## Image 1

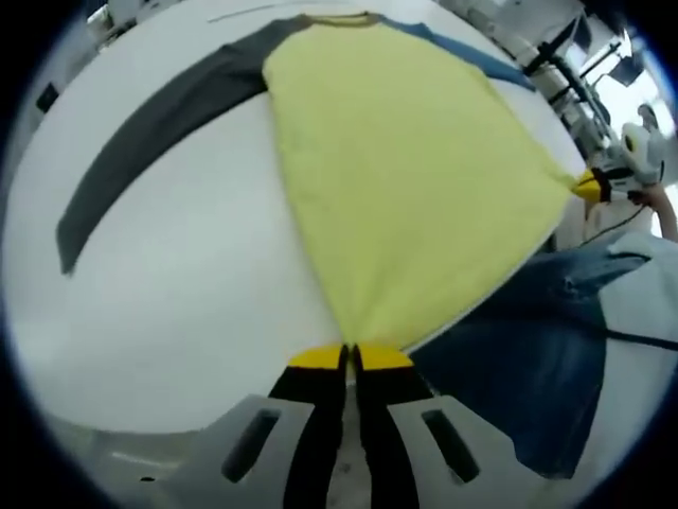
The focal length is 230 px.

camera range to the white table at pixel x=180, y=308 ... 0.116 m
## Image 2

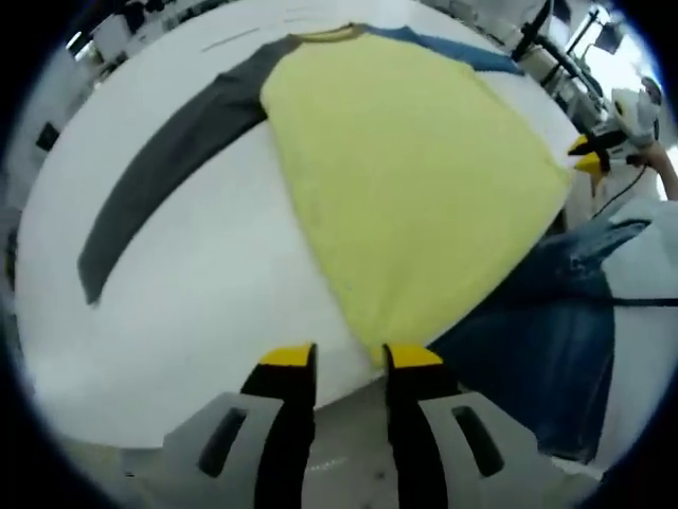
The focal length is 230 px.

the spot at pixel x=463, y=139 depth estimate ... 0.198 m
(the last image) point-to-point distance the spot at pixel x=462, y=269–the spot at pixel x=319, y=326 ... 0.118 m
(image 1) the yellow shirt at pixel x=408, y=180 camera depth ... 0.157 m
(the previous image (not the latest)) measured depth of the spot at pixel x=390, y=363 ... 0.090 m
